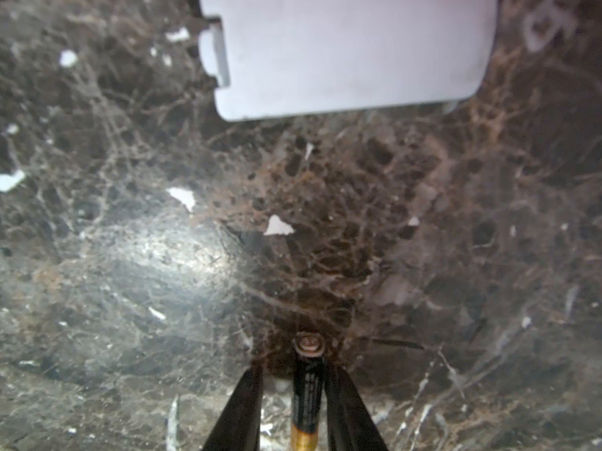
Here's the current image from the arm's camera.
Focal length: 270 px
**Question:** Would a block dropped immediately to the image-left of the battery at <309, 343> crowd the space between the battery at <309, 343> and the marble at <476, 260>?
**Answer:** no

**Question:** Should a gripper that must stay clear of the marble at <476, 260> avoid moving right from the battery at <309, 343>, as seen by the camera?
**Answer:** yes

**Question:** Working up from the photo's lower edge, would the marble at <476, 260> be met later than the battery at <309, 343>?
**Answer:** yes

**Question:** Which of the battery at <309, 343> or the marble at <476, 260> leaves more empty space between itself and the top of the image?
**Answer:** the battery

